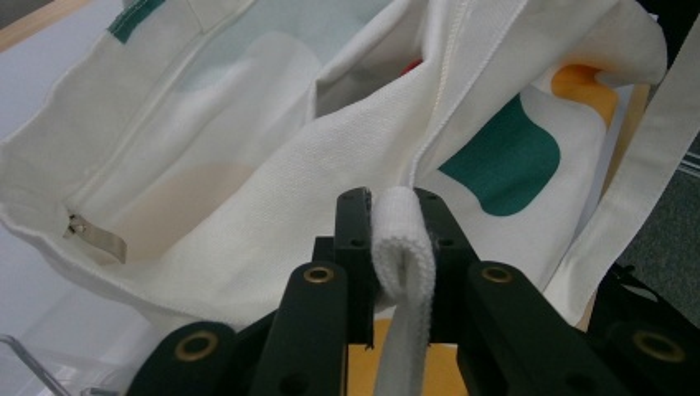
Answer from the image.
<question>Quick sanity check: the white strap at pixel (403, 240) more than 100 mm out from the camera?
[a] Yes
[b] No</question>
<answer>b</answer>
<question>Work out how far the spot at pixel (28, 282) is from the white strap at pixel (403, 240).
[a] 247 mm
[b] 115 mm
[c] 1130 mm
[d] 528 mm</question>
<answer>a</answer>
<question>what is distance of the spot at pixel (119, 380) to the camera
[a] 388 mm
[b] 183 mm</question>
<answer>b</answer>
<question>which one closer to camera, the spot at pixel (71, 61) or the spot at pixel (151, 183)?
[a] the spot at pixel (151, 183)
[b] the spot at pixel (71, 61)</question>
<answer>a</answer>
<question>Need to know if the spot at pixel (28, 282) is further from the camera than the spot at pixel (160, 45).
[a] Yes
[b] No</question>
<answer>b</answer>
